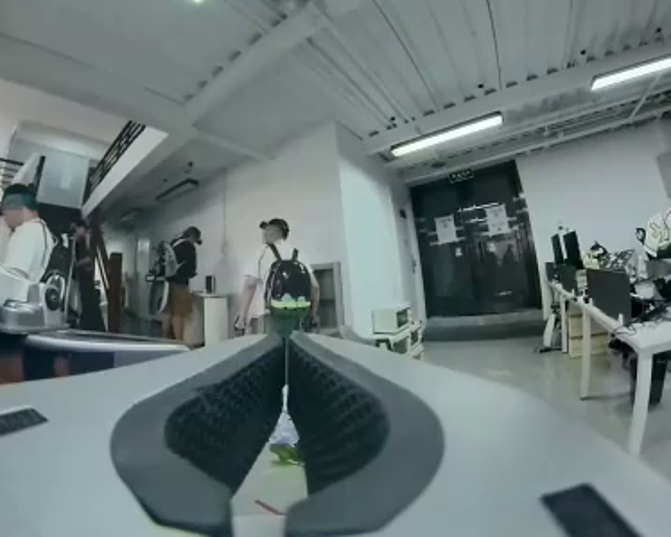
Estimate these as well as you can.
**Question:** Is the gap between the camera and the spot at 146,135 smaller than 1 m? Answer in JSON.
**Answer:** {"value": false}

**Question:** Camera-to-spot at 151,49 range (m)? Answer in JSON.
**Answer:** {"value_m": 1.39}

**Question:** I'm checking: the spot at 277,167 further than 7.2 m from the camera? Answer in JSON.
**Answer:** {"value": false}

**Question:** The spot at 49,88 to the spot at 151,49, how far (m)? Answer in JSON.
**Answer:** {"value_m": 1.08}

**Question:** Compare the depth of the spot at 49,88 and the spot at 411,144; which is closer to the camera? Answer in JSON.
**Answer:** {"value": "spot at 49,88"}

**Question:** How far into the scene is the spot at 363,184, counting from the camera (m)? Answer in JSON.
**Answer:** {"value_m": 3.33}

